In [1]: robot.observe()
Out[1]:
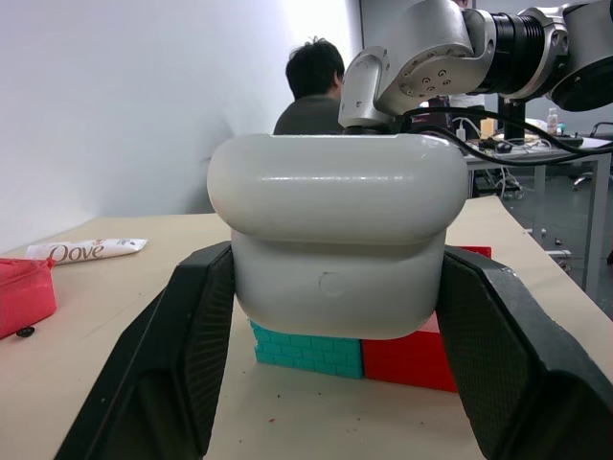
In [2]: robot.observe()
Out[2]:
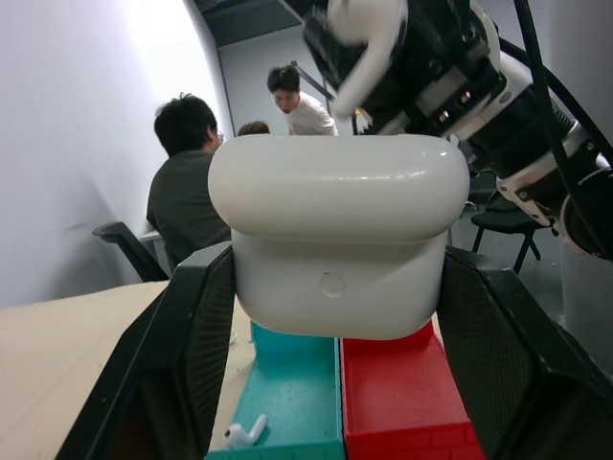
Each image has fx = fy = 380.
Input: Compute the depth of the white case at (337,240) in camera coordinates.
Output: 3.2 in.
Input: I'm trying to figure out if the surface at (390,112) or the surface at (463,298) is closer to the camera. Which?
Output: The surface at (463,298).
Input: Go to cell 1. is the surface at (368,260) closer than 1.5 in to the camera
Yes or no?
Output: No.
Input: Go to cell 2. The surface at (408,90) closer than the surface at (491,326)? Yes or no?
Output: No.
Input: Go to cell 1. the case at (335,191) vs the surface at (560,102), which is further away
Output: The surface at (560,102).
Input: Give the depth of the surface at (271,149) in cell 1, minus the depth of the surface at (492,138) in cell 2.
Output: -6.2 in.
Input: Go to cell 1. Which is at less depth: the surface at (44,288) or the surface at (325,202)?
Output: The surface at (325,202).
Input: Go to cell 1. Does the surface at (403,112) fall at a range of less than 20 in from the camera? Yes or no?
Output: Yes.
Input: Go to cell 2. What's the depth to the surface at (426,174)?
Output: 2.9 in.
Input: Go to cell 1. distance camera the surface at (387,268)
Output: 3.2 in.
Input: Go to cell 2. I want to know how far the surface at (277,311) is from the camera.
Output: 3.7 in.
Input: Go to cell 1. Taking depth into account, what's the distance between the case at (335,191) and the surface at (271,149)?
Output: 0.7 in.
